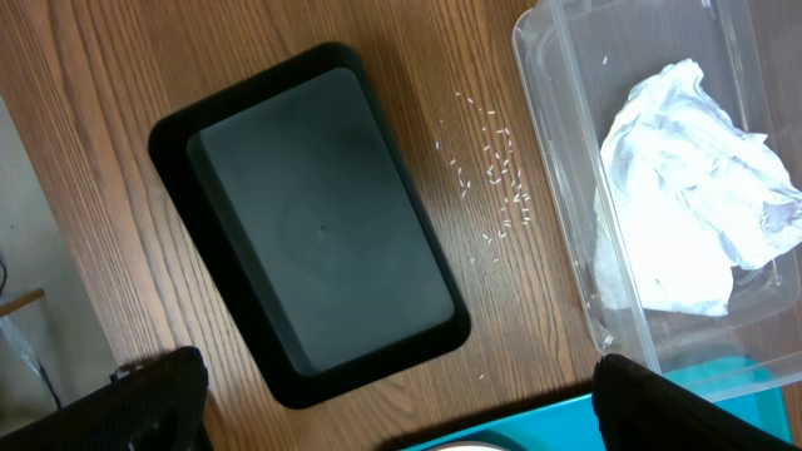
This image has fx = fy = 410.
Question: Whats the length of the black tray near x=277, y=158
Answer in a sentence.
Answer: The longest visible dimension of the black tray near x=277, y=158 is 28.7 centimetres.

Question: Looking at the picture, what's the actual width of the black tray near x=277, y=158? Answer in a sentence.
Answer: The estimated width of the black tray near x=277, y=158 is 19.3 centimetres.

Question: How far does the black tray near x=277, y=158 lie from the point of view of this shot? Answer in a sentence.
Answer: The z-distance from the camera to the black tray near x=277, y=158 is 36.2 centimetres.

